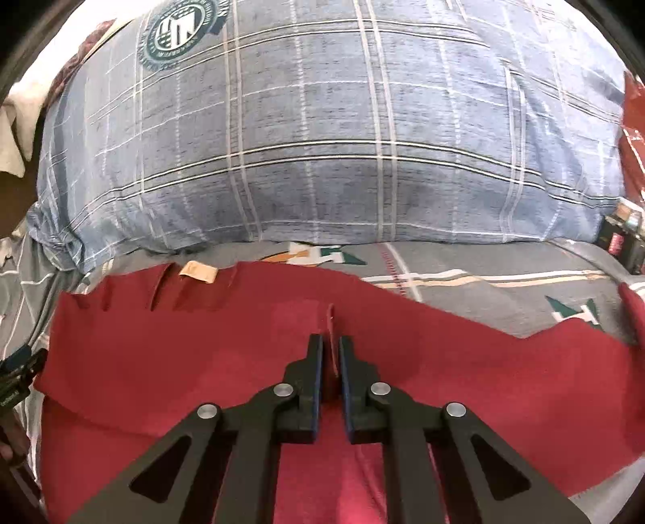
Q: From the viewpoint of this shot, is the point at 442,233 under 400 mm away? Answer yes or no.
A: yes
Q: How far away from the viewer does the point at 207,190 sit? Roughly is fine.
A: 252 mm
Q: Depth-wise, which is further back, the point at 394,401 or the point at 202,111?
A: the point at 202,111
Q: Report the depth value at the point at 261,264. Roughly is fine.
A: 228 mm
